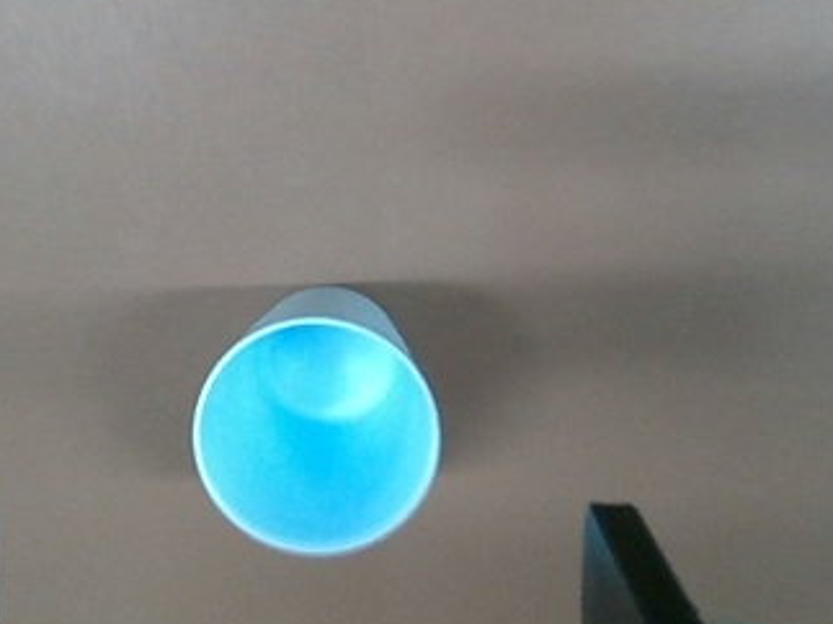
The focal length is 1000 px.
Still short of the light-blue cup at pixel 313,437 after the jaws advance 11 in straight ahead? (Y/N) N
